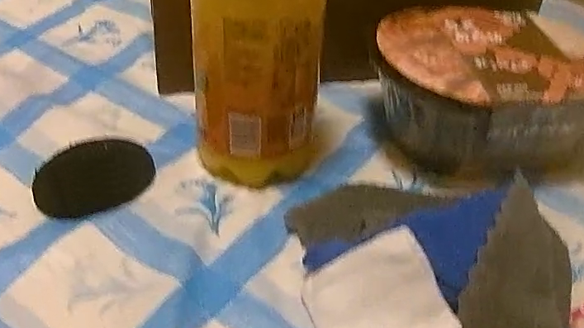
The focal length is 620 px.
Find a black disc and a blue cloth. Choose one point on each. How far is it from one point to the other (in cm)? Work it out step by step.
Black disc: pixel (92, 178), depth: about 41.7 cm
Blue cloth: pixel (459, 227), depth: about 36.2 cm
Gap in the image plane: about 24.2 cm
Depth gap = 41.7 - 36.2 = 5.5 cm
Total distance = sqrt(gap in the image plane^2 + depth gap^2) = sqrt(24.2^2 + 5.5^2) = 24.8 cm
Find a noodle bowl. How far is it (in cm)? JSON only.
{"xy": [500, 90], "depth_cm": 38.4}
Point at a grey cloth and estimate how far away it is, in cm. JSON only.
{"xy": [514, 290], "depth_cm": 34.3}
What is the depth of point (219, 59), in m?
0.368
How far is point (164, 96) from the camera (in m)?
0.501
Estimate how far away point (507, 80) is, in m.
0.395
